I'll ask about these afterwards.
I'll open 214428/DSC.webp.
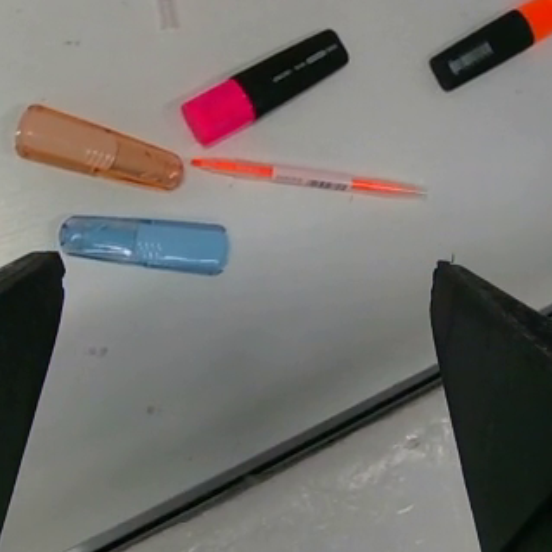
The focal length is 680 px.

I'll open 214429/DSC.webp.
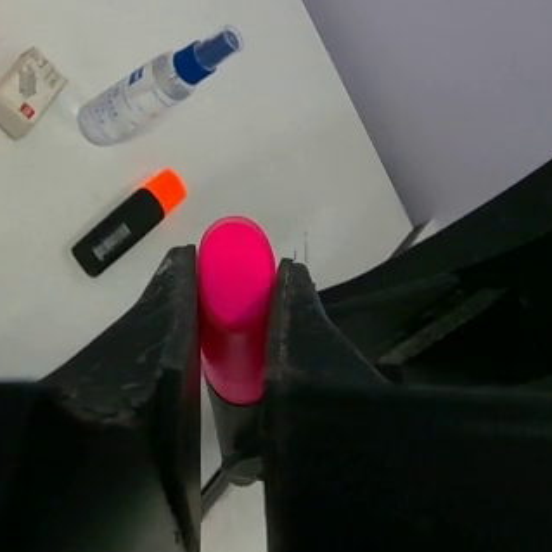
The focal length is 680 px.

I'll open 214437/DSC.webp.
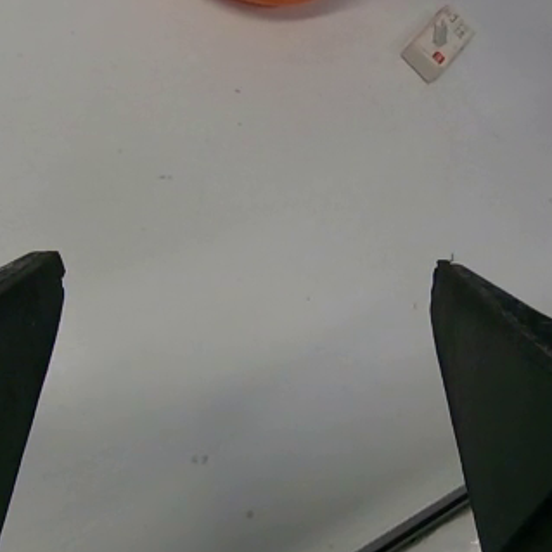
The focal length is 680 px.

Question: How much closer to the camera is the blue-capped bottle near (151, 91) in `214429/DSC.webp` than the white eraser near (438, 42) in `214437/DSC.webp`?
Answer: 0.066 m.

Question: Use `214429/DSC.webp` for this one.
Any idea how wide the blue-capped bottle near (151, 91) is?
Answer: Around 0.029 m.

